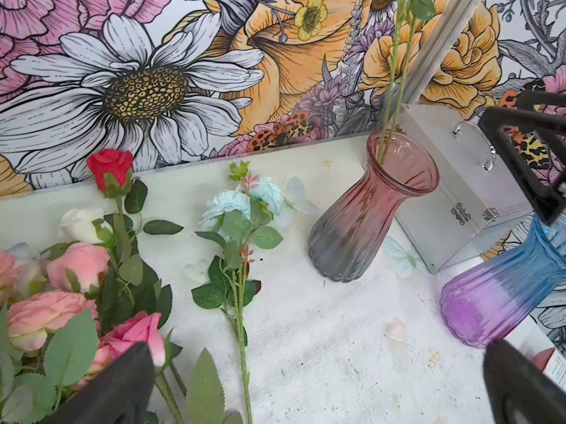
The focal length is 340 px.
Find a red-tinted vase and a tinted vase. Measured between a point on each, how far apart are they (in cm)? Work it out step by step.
Red-tinted vase: pixel (348, 234), depth ≈ 46.7 cm
Tinted vase: pixel (489, 298), depth ≈ 49.3 cm
Difference across the image ≈ 22.8 cm
Depth difference = 49.3 − 46.7 = 2.6 cm
Distance = √(difference across the image² + depth difference²) = √(22.8² + 2.6²) = 22.9 cm
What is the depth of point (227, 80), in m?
0.51
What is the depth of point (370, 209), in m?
0.44
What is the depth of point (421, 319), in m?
0.54
